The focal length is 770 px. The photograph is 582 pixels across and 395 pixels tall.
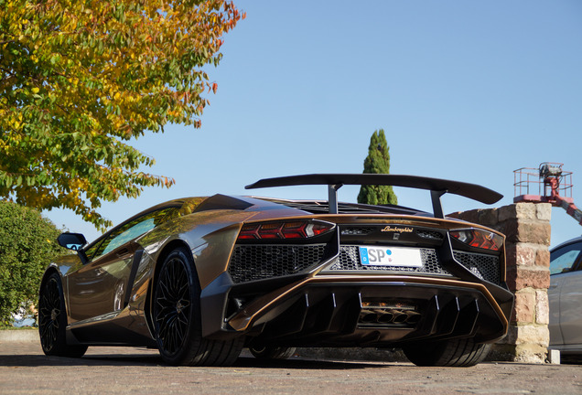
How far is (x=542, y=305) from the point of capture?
732 cm

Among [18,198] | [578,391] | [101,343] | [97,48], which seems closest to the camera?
[578,391]

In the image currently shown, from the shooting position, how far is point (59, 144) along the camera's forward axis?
437 inches

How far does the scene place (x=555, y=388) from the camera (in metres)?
3.68

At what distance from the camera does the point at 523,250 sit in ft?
23.6

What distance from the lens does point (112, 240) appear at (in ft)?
21.4

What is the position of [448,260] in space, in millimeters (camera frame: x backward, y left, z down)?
(-4855, -993, 394)

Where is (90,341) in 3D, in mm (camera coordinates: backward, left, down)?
(-6355, 1655, 1187)

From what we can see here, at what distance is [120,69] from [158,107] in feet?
2.88

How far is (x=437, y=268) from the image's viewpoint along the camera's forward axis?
488 cm

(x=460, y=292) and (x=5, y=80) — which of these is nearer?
(x=460, y=292)

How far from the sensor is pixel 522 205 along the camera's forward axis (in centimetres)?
723

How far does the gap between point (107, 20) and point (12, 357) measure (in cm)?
580

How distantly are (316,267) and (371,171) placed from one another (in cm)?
3698

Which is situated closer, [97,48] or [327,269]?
[327,269]

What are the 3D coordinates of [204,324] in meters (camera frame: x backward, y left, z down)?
(-4.62, 0.52, 0.76)

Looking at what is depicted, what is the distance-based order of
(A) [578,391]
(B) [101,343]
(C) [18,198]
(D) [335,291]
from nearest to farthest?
1. (A) [578,391]
2. (D) [335,291]
3. (B) [101,343]
4. (C) [18,198]

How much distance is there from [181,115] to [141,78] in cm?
102

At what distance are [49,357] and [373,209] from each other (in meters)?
3.40

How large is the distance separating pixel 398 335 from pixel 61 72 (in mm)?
8589

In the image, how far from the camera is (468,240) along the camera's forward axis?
5043 millimetres

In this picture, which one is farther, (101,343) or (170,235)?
(101,343)

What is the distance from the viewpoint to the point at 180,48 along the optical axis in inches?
488
